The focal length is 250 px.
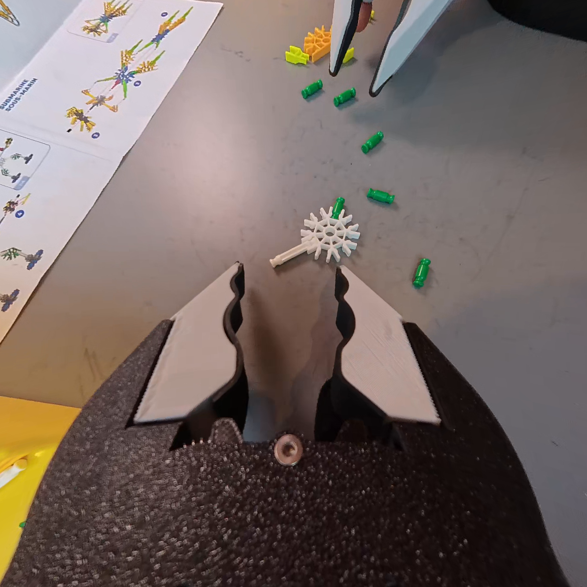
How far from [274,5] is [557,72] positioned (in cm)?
24.6

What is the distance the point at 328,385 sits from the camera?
0.461ft

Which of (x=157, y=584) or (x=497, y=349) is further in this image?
(x=497, y=349)

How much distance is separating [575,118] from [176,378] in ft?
0.974

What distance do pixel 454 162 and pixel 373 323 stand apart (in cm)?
15.5

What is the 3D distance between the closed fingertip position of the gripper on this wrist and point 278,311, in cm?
2.7

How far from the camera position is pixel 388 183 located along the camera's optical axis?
0.173 meters

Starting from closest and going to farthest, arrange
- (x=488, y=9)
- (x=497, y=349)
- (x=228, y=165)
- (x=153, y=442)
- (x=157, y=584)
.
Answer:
(x=157, y=584)
(x=153, y=442)
(x=497, y=349)
(x=228, y=165)
(x=488, y=9)

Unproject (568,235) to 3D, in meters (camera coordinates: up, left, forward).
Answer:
(0.036, -0.172, 0.154)

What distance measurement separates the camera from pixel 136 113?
208 millimetres

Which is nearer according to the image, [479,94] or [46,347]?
[46,347]

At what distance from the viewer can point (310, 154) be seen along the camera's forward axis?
185mm

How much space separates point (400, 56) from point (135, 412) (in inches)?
9.10

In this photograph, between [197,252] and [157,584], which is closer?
[157,584]

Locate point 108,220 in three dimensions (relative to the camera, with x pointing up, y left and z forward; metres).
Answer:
(0.054, 0.136, 0.181)

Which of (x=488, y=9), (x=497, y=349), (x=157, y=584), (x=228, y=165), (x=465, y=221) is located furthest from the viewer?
(x=488, y=9)

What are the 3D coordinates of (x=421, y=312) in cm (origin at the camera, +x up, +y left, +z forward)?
(-1.2, -7.7, 14.8)

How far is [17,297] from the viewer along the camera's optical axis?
0.169 meters

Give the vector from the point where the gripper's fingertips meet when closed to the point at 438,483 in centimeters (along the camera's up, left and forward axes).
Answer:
(-5.1, -2.8, -10.5)

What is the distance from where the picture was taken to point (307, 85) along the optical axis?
0.203 metres

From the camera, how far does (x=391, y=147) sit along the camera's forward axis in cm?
18.1

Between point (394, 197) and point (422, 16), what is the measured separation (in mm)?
98

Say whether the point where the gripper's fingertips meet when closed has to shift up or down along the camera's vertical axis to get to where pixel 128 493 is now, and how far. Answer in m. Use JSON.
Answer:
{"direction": "down", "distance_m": 0.052}

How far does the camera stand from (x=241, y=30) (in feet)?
0.741

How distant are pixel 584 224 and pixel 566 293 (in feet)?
0.165

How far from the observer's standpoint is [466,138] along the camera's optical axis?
0.178 m

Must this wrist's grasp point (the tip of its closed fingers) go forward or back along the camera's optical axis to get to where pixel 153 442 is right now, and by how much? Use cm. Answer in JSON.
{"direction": "back", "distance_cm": 9.6}
